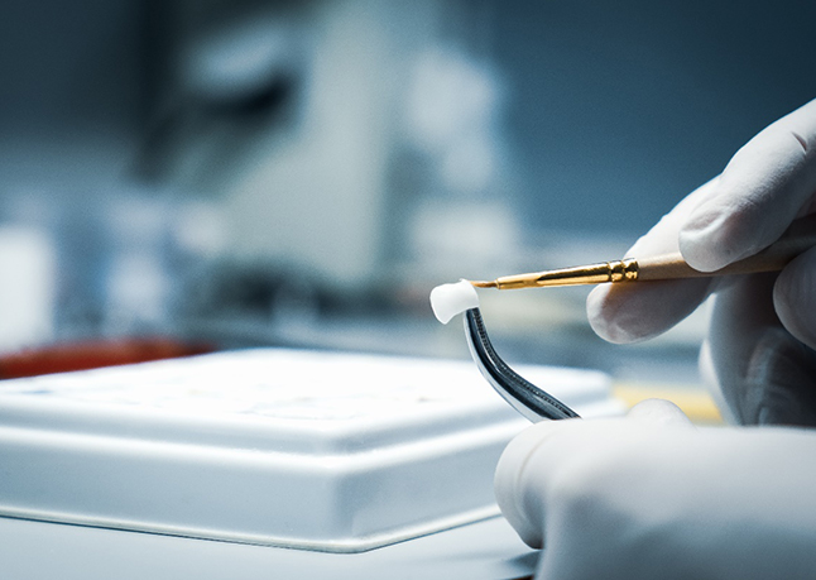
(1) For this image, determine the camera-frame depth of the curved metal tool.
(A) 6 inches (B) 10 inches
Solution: B
